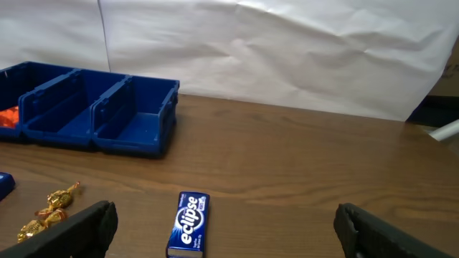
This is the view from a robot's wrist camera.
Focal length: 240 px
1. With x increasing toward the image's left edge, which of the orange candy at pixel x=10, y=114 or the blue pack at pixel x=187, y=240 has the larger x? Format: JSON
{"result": "the orange candy"}
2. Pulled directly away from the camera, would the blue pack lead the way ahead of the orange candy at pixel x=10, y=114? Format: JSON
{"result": "no"}
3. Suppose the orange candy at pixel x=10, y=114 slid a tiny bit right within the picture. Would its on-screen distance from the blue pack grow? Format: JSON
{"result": "no"}
